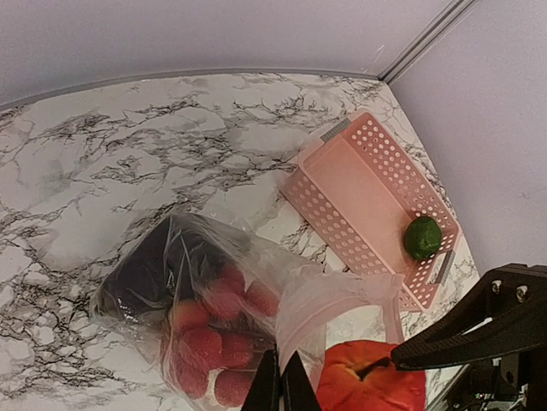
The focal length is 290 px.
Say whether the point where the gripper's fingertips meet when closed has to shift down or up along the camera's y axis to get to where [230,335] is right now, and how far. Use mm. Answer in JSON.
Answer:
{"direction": "down", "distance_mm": 47}

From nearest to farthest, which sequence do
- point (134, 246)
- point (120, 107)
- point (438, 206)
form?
point (134, 246) → point (120, 107) → point (438, 206)

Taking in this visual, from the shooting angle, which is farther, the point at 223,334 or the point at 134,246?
the point at 134,246

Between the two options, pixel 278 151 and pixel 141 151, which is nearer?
pixel 141 151

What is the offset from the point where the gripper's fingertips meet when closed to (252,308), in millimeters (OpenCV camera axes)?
(-23, 28, 138)

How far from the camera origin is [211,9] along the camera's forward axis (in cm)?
35.6

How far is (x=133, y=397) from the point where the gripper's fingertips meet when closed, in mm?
280

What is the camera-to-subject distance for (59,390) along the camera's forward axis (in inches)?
8.59

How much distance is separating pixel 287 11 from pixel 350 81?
264 mm

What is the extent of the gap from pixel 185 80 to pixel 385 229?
1.413 feet

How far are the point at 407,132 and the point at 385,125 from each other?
78mm

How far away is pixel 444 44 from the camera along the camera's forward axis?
54.9 cm

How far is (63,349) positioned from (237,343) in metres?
0.219

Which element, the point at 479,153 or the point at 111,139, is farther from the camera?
the point at 479,153

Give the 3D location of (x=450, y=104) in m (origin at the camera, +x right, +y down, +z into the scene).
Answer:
(0.422, -0.261, 0.590)

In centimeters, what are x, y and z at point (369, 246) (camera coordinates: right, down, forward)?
(12.0, 4.6, 36.8)

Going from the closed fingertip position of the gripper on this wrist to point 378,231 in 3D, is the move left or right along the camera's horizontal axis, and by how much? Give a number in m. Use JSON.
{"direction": "right", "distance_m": 0.171}

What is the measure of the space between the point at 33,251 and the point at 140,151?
0.196 m

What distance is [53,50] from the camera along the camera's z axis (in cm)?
28.0

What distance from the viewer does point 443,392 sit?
1.389ft

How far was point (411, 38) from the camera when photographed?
0.576 metres

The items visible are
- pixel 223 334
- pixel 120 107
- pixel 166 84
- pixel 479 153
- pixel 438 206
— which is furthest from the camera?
pixel 479 153

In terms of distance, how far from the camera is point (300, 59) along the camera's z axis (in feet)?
1.799

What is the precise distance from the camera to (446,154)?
0.638 metres

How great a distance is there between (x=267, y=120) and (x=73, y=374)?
1.527 ft

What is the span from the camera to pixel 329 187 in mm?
468

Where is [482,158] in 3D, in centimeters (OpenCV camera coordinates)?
(48.1, -12.4, 55.8)
